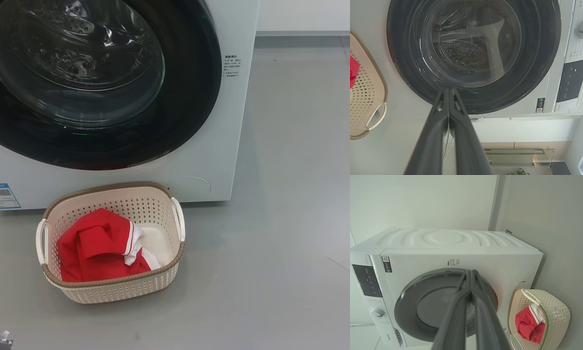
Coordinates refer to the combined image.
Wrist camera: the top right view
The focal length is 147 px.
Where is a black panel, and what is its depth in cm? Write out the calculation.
Pixel: (572, 80)
Edge pixels: (561, 77), (581, 83)
Span in pixels = √((581 - 561)² + (83 - 77)²) = 21 px
Real span ≈ 6.4 cm
Distance = focal length · real span / span in pixels = 147 · 6.4 / 21 = 44.8 cm
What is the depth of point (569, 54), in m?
0.398
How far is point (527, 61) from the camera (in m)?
0.405
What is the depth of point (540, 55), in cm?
37.9
